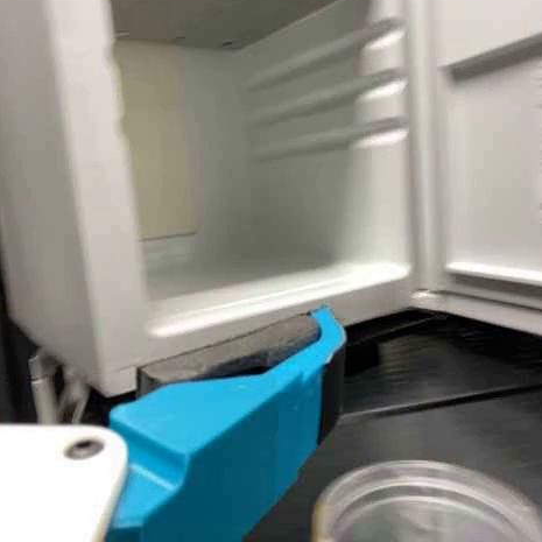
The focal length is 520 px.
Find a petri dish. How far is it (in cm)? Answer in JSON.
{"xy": [398, 500], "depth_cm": 25.1}
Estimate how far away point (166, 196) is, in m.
0.655
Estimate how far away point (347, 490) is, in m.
0.247
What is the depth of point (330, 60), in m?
0.552
